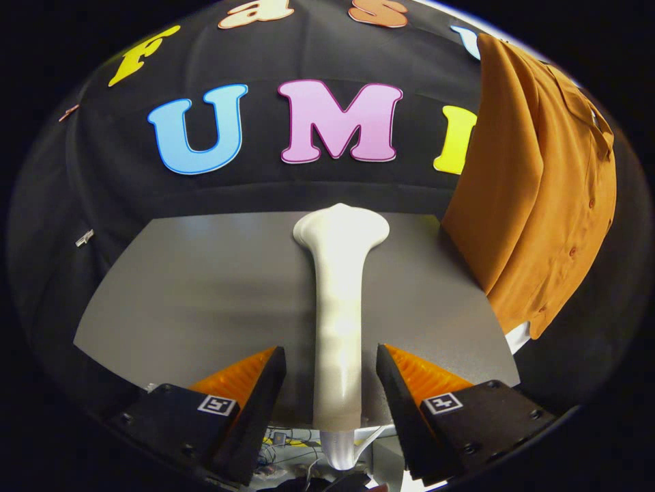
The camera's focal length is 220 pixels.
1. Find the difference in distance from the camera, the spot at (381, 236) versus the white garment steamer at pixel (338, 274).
85 millimetres
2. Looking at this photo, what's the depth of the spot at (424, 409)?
58 millimetres
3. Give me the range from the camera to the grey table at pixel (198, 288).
221 millimetres
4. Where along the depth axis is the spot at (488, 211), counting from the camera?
202 millimetres
